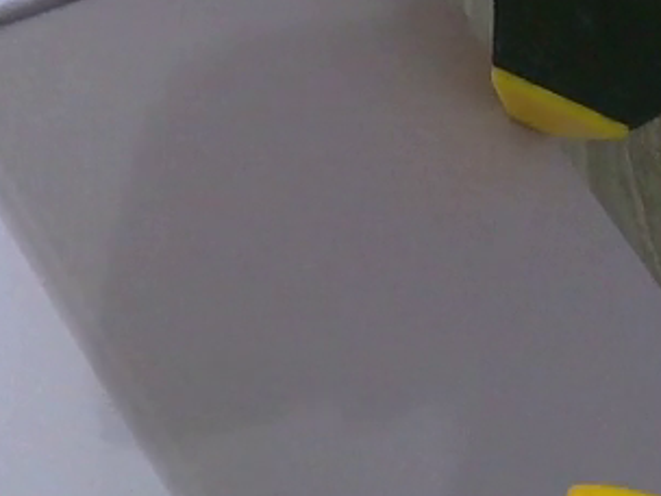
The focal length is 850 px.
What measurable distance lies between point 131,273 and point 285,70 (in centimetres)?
6.6

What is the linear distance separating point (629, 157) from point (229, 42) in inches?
5.90

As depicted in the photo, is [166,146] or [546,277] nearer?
[166,146]

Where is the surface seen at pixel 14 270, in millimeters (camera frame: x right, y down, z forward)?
(-62, 4, 164)

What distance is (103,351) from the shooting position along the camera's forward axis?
0.162m

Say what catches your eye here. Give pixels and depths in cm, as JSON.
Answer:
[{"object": "box", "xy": [294, 299], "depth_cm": 18.3}]

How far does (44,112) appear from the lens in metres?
0.176

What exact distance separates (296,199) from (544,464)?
81 mm

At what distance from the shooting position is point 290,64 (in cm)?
20.6

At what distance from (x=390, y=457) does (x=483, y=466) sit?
2.3cm

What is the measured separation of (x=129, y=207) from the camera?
0.175 meters

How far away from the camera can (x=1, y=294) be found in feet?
0.540

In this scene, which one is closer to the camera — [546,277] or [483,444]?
[483,444]

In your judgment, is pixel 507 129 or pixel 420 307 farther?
pixel 507 129

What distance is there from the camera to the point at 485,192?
8.53 inches

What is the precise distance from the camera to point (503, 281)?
209mm

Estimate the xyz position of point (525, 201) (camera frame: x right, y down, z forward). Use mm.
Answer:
(50, -12, 222)

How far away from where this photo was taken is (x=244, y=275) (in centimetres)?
18.0
